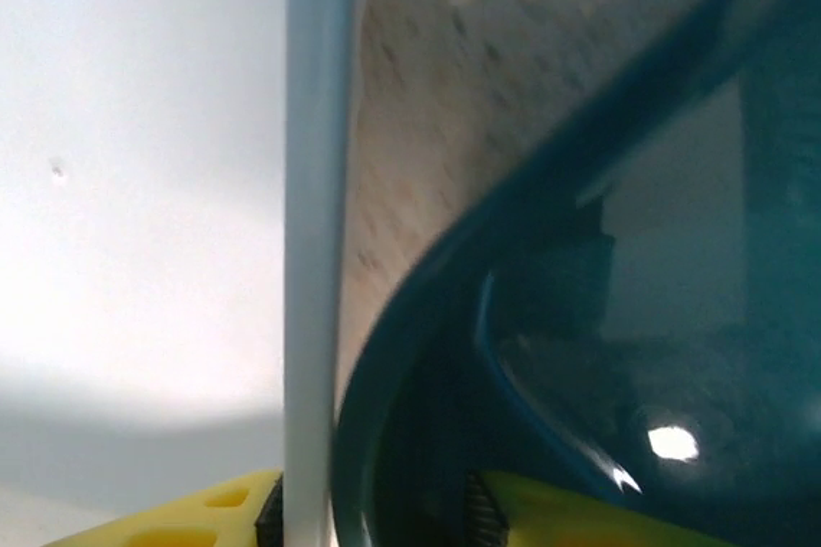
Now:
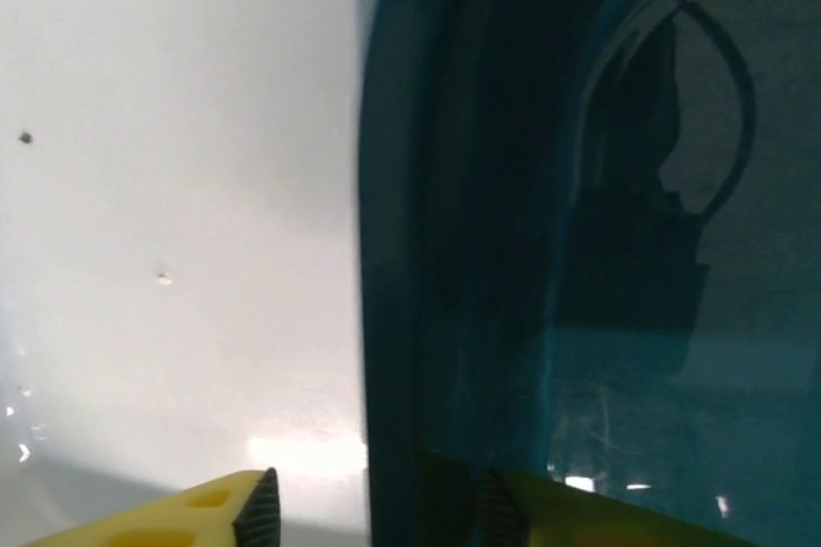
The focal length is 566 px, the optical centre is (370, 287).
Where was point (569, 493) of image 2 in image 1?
on the gripper
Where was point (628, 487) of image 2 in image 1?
hidden
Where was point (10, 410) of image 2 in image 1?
out of view
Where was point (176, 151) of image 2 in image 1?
out of view
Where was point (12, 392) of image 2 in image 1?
out of view
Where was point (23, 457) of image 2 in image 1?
out of view
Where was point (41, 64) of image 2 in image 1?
out of view
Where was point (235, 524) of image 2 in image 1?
on the gripper
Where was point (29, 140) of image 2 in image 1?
out of view
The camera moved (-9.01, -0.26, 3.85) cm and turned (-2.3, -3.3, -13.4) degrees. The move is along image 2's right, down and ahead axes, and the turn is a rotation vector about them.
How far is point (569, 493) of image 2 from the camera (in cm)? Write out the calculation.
In image 1: it moves with the camera, so can't triangulate
Depth ≈ 7.8 cm
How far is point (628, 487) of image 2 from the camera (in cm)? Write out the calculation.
In image 1: hidden, so can't triangulate
Depth ≈ 11.8 cm
